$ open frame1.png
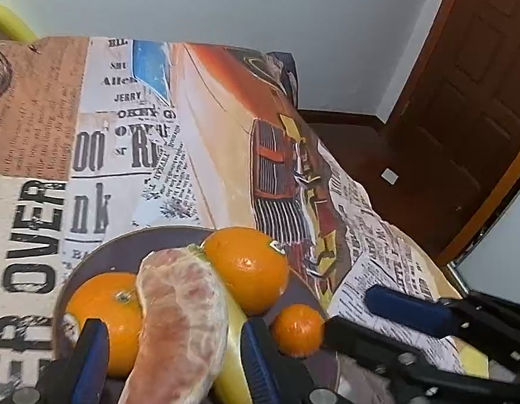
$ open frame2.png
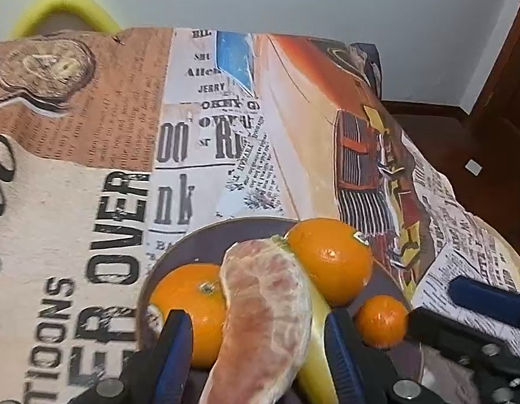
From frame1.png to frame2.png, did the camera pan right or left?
left

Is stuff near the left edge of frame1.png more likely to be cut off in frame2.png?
no

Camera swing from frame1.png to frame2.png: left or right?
left

